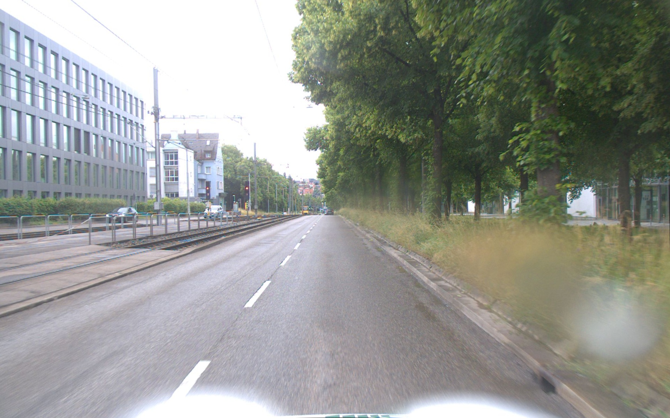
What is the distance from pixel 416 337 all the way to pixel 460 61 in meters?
4.09

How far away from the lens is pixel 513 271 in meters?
6.97

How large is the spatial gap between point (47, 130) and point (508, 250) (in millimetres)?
59515

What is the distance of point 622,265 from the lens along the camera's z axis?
500cm

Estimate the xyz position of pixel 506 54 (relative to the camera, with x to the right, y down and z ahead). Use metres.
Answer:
(2.46, -2.14, 8.35)

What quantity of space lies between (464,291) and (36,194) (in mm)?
55789

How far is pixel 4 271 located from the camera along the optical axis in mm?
12465

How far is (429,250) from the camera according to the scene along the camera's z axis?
13565 mm

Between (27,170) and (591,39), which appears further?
(27,170)

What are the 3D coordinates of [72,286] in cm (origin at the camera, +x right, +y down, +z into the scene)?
(-487, 140, 1022)

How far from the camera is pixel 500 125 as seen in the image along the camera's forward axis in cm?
2321

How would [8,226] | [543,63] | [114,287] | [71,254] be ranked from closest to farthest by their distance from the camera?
[543,63] → [114,287] → [71,254] → [8,226]

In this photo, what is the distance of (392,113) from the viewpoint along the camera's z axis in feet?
61.7

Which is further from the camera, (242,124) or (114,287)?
(242,124)

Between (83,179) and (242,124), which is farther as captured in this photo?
(83,179)

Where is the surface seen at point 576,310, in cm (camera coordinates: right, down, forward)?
(230, 98, 548)

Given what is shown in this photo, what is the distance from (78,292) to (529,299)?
7473mm

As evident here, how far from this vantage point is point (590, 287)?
5.73 m

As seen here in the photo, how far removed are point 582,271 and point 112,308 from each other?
20.8ft

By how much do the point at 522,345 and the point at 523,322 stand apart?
79 cm

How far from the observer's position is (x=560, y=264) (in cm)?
618

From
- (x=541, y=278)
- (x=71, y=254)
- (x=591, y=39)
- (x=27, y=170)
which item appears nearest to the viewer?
(x=541, y=278)

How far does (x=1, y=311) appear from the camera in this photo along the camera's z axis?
302 inches
